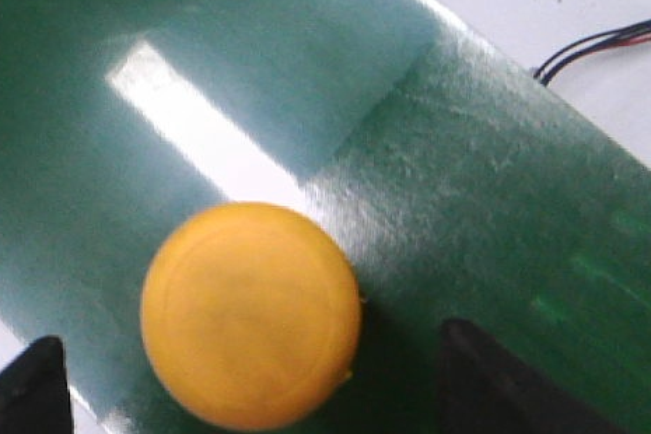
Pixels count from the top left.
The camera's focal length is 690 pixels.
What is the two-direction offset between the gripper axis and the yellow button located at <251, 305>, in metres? 0.002 meters left / 0.003 meters up
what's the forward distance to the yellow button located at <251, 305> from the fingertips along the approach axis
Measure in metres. 0.022 meters
